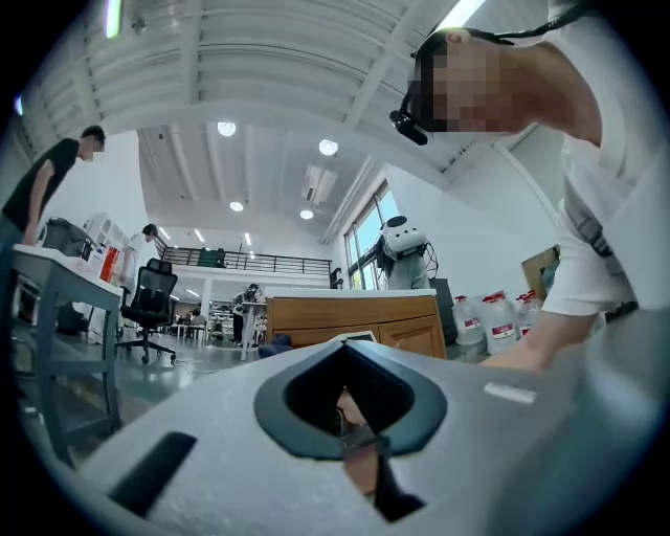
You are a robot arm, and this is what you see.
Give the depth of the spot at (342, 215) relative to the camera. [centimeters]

620.6 centimeters

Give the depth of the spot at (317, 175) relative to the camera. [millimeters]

4963 millimeters

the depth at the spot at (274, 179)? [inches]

223.0 inches

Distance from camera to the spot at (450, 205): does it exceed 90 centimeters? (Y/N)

Y

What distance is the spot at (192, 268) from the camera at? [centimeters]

531.4 centimeters

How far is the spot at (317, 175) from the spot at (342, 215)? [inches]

73.2 inches

